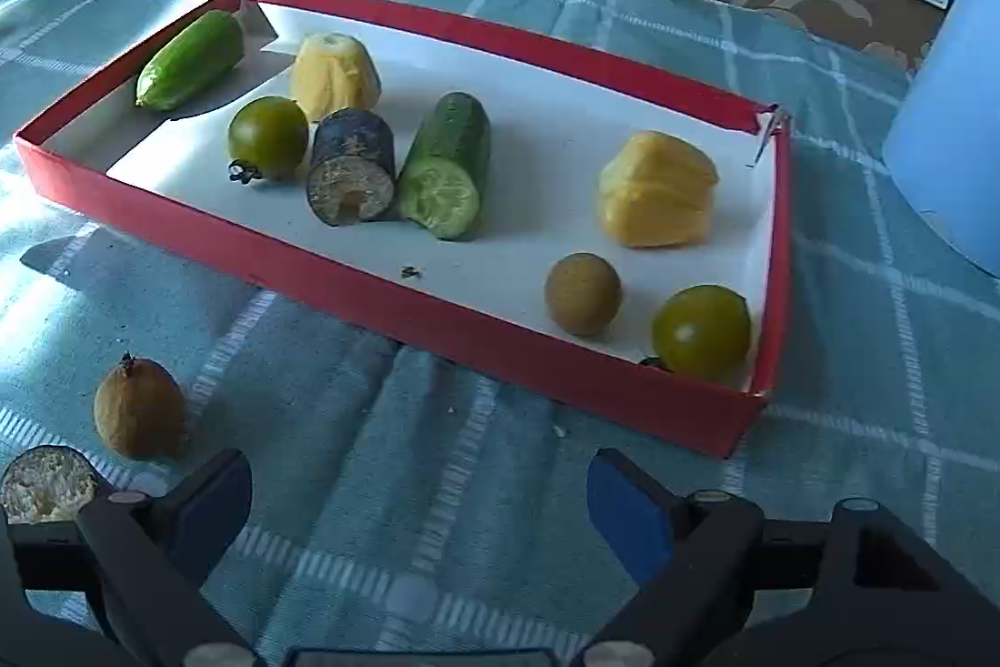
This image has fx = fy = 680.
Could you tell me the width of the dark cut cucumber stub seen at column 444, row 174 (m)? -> about 0.032 m
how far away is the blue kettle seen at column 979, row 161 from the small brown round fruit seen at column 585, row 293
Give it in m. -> about 0.263 m
